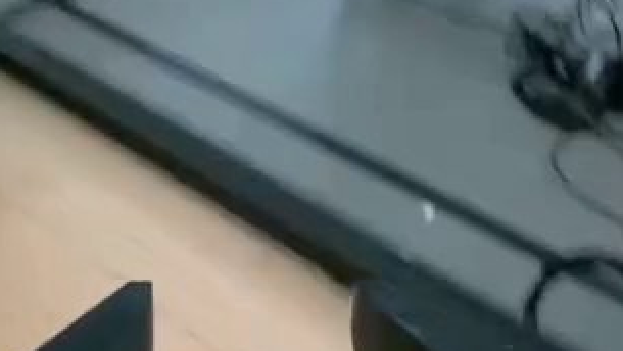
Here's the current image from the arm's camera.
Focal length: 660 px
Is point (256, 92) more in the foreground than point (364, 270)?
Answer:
no
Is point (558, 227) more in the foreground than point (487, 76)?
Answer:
yes
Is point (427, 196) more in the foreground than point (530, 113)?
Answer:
yes
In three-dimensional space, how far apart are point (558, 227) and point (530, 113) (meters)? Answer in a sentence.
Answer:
My estimate is 0.52 m.
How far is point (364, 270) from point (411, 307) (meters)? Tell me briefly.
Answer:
Roughly 0.19 m in a straight line.
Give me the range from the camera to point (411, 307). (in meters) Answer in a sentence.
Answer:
Point (411, 307) sits about 0.10 m away.
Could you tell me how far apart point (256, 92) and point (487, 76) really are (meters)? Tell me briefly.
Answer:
Straight line: 0.80 m.
